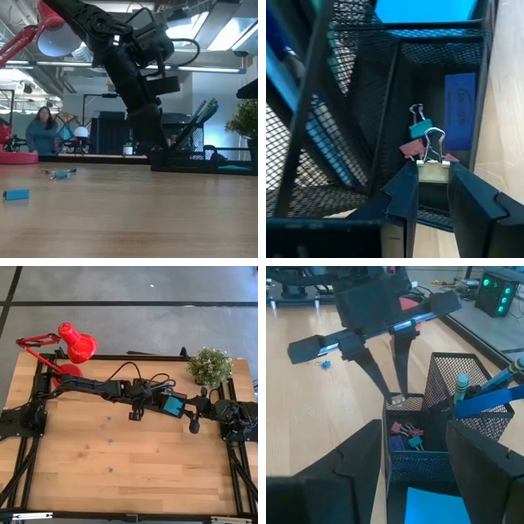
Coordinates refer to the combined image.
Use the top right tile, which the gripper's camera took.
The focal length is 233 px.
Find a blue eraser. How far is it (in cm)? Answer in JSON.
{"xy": [460, 110], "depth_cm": 15.9}
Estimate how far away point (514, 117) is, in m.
0.15
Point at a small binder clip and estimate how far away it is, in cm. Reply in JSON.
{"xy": [433, 169], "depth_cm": 10.3}
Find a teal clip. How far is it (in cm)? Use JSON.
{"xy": [421, 127], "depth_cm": 16.7}
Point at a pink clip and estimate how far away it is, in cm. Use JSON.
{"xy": [410, 148], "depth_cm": 16.6}
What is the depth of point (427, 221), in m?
0.14
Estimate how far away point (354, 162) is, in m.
0.14
